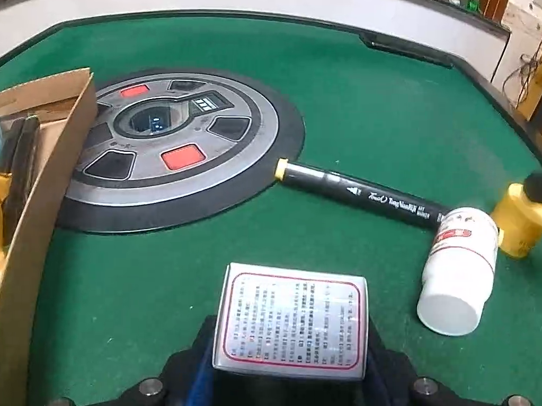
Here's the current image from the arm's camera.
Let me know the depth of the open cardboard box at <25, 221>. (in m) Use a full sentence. Seen from the camera, the open cardboard box at <25, 221> lies at a depth of 0.107 metres.
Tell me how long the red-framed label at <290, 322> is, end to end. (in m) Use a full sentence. The actual length of the red-framed label at <290, 322> is close to 0.045 metres.
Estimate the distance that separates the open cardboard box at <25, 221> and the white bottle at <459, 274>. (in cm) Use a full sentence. The distance from the open cardboard box at <25, 221> to the white bottle at <459, 274> is 19.0 centimetres.
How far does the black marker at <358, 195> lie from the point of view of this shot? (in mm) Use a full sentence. Seen from the camera, the black marker at <358, 195> lies at a depth of 179 millimetres.
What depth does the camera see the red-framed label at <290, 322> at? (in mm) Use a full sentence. The red-framed label at <290, 322> lies at roughly 97 millimetres from the camera.
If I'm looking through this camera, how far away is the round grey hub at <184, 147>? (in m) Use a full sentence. The round grey hub at <184, 147> sits 0.202 metres from the camera.
